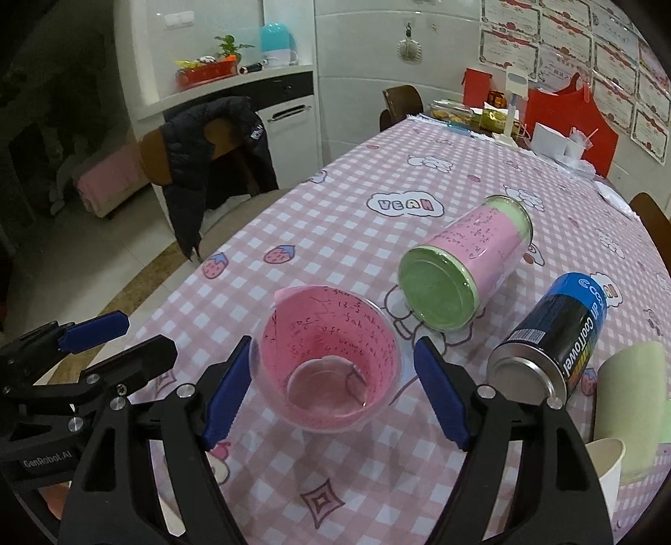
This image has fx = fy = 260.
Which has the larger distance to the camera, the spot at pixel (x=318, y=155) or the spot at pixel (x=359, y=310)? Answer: the spot at pixel (x=318, y=155)
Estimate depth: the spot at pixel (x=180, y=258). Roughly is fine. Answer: about 130 cm
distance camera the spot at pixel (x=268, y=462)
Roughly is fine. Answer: about 12 cm
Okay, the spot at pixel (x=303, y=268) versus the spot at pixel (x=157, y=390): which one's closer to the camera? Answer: the spot at pixel (x=157, y=390)
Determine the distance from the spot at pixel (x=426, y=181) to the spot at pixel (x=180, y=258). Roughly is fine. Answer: about 140 cm
